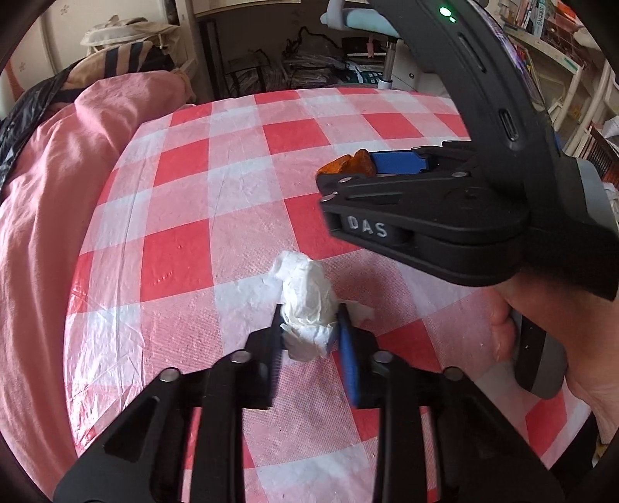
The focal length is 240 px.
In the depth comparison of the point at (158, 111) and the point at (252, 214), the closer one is the point at (252, 214).
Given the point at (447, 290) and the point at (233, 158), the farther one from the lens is the point at (233, 158).
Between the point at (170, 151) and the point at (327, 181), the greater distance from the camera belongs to the point at (170, 151).
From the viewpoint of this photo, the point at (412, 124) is 22.9 centimeters away.
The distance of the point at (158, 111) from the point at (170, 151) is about 18.1 centimeters.
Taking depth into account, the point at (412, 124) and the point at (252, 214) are 21.2 centimeters apart.
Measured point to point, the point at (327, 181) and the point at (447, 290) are 10.6 centimeters apart.
